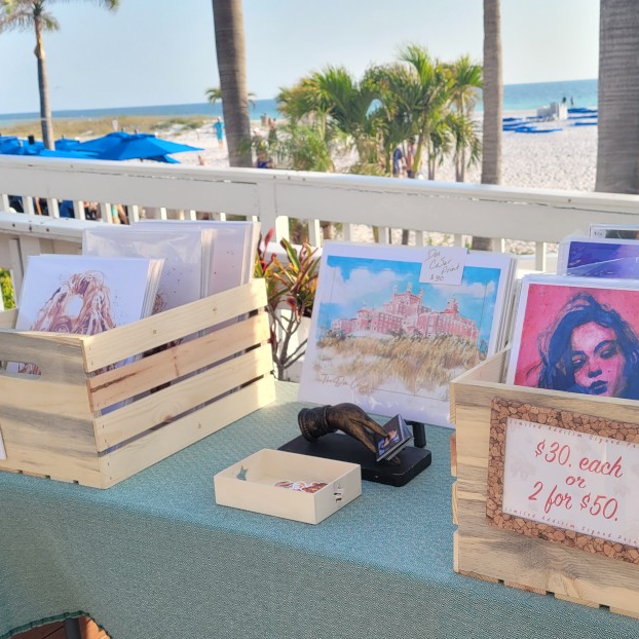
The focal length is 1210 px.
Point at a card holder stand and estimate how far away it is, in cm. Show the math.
Position in the image: (366, 458)
Edges: (282, 446), (429, 463)
Size in the image = sqrt((429 - 282)^2 + (463 - 446)^2) = 148 px
Real size ≈ 20.5 cm
Distance = focal length * real size / size in the image = 1210 * 20.5 / 148 = 167.6 cm
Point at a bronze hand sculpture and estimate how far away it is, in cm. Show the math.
Position in the image: (340, 422)
Edges: (297, 416), (386, 431)
Size in the image = sqrt((386 - 297)^2 + (431 - 416)^2) = 90 px
Real size ≈ 12.4 cm
Distance = focal length * real size / size in the image = 1210 * 12.4 / 90 = 166.7 cm
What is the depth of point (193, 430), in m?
1.719
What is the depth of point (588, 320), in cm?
152.2
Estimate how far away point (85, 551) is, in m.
1.656
